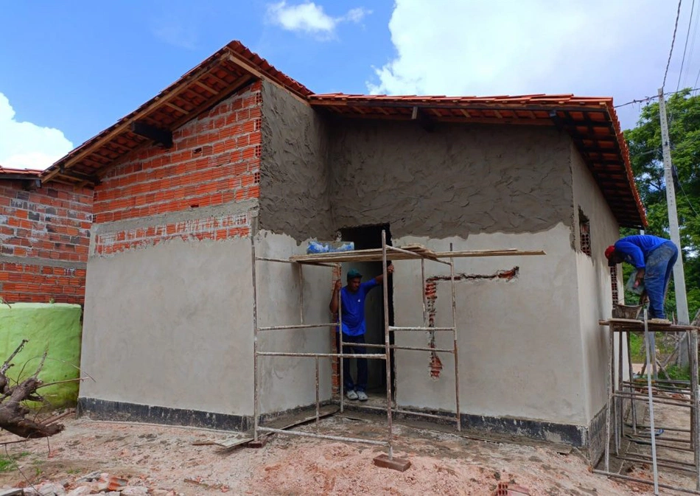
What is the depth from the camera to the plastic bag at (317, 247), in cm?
656.2
